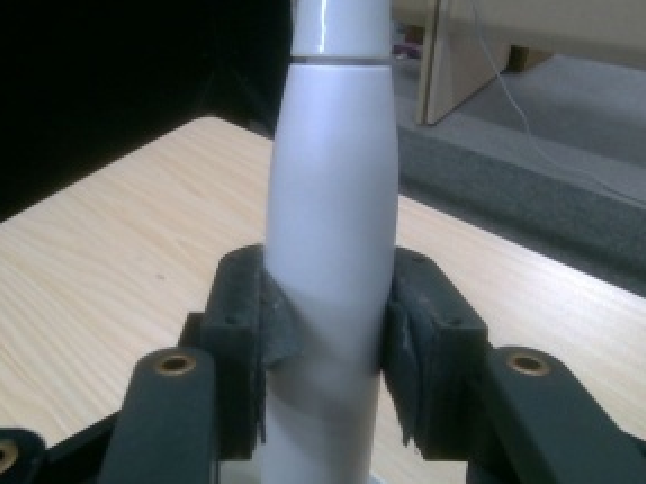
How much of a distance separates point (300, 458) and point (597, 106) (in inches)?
77.77

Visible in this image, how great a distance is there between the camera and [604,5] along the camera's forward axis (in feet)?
4.255

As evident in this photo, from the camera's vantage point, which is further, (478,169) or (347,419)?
(478,169)

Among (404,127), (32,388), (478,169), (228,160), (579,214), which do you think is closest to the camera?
(32,388)

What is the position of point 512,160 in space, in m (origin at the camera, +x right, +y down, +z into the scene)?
(0.572, -0.246, 1.557)

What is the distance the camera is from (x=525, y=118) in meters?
1.721

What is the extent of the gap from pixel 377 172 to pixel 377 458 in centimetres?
23.8

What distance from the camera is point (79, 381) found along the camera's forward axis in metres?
0.313

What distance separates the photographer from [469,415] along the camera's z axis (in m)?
0.078

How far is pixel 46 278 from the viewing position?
383 mm

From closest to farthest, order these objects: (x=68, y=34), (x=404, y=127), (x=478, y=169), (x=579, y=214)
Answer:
(x=68, y=34)
(x=579, y=214)
(x=478, y=169)
(x=404, y=127)

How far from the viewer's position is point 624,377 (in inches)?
12.52

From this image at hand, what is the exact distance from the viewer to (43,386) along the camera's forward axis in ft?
1.017

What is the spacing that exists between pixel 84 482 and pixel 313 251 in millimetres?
50

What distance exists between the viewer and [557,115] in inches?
68.00

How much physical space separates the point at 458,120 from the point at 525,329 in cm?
149.6

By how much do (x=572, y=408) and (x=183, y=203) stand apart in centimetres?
42.3

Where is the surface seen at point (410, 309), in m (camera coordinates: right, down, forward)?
(0.015, 0.012, 0.087)

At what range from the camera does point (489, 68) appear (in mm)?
1838

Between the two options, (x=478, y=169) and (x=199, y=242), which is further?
(x=478, y=169)

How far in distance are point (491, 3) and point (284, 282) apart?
161.6cm

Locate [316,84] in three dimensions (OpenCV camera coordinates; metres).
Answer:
(-0.001, -0.026, 0.083)
